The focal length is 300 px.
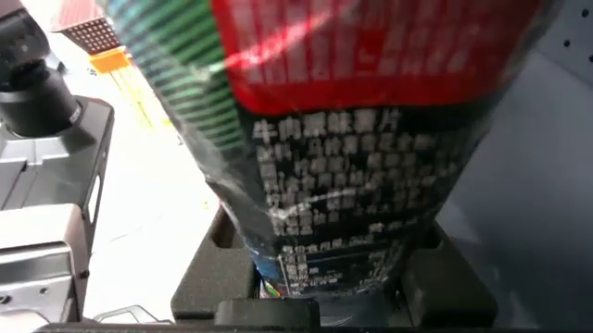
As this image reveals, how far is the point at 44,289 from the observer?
12.57 inches

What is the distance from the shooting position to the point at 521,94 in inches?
10.70

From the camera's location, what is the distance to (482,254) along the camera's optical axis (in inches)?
7.26

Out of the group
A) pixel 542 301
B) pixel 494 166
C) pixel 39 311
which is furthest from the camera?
pixel 39 311

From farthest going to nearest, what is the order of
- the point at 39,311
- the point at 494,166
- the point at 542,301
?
1. the point at 39,311
2. the point at 494,166
3. the point at 542,301

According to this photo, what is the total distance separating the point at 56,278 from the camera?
1.065 feet

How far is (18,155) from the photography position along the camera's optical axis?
38.9 cm

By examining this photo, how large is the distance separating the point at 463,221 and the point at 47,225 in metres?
0.416

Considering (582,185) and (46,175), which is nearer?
(582,185)

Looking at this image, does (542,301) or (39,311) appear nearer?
(542,301)

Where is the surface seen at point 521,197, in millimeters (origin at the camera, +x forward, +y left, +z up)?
(206, -155, -21)

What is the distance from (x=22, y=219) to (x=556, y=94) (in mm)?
559

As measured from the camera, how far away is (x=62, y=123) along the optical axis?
409 millimetres

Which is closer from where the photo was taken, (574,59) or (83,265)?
(574,59)

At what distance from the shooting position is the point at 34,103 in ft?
1.218

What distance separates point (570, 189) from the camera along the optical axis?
204mm

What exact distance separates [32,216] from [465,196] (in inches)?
17.43

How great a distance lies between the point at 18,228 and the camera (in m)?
0.334

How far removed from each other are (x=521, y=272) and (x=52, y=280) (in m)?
0.424

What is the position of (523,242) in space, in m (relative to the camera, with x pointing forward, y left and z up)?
(0.187, -0.141, -0.047)

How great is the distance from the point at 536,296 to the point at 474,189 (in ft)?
0.242

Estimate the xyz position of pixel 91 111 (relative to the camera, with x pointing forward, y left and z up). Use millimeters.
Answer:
(451, 306, 83)
